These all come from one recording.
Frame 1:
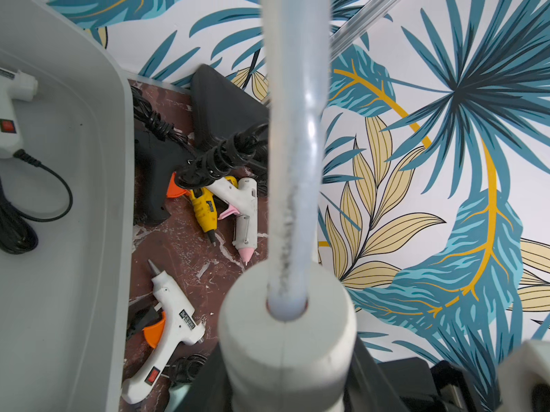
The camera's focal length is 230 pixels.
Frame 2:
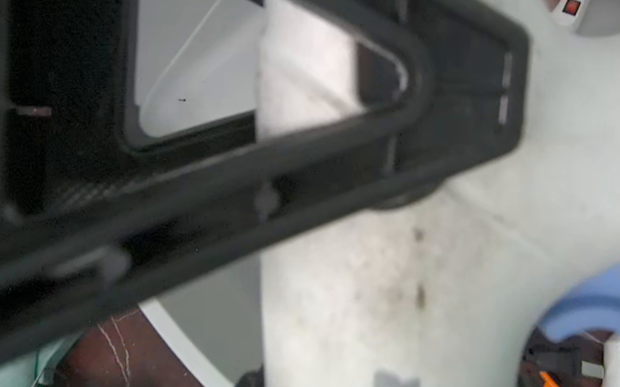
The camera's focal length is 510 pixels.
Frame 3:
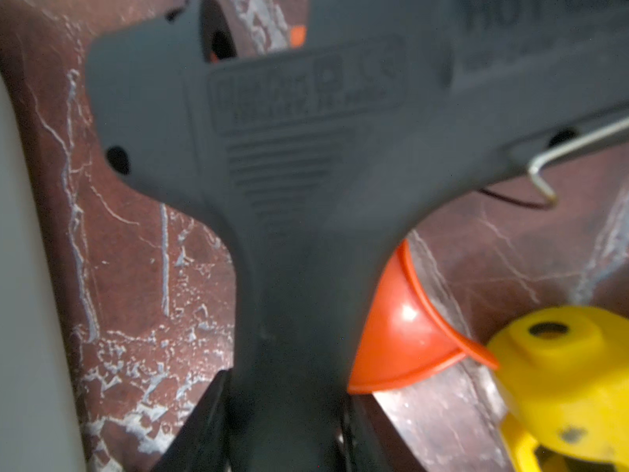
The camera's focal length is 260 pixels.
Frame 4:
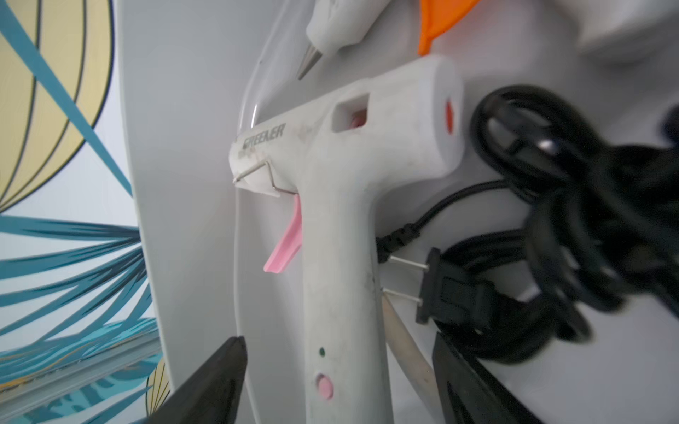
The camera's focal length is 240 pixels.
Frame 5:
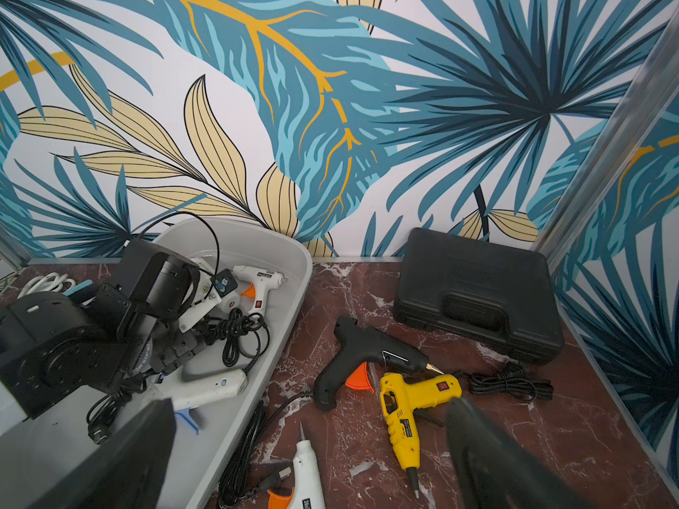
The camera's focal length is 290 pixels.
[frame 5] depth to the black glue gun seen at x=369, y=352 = 457 mm
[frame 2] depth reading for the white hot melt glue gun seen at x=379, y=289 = 72 mm
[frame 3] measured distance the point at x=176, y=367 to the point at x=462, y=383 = 111 mm
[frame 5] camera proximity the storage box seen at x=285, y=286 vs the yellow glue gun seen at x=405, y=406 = The yellow glue gun
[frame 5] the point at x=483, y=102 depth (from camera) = 461 mm
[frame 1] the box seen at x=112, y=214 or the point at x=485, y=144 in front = The box seen at x=112, y=214
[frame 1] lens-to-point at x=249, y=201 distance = 471 mm
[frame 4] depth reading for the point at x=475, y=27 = 89 mm
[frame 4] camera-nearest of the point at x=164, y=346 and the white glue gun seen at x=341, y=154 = The white glue gun seen at x=341, y=154
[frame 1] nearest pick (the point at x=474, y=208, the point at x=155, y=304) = The point at x=155, y=304
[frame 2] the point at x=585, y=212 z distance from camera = 74 mm
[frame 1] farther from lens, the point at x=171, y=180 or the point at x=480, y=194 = The point at x=480, y=194
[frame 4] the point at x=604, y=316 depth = 79 mm
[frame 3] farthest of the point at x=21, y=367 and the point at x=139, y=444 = The point at x=139, y=444
